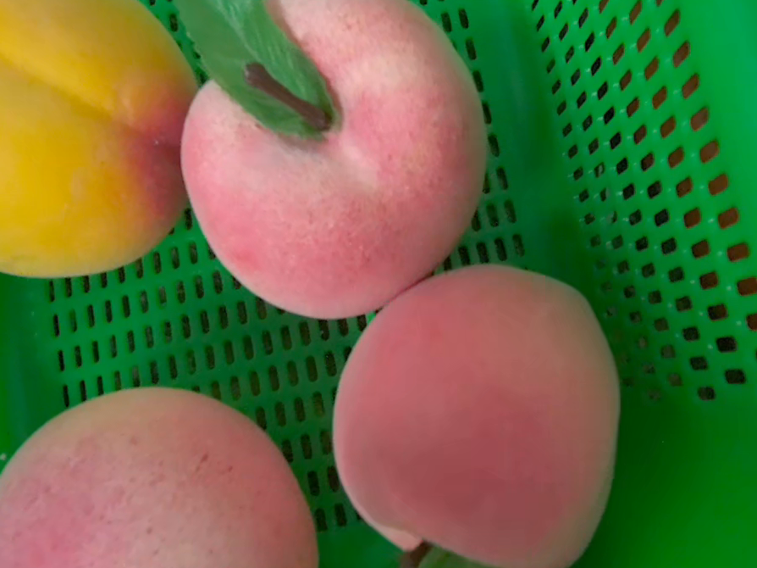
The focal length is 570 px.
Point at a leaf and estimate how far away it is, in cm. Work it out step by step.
Pixel: (254, 60)
Endpoints: (215, 81), (279, 27)
Apparent span = √((279 - 215)² + (81 - 27)²) = 84 px
Real span ≈ 1.9 cm
Depth = focal length · real span / apparent span = 570 · 1.9 / 84 = 12.9 cm
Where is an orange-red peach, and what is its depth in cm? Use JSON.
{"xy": [147, 495], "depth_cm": 12.4}
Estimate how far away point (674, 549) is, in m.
0.136
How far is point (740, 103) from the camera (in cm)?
11.8
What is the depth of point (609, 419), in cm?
13.3
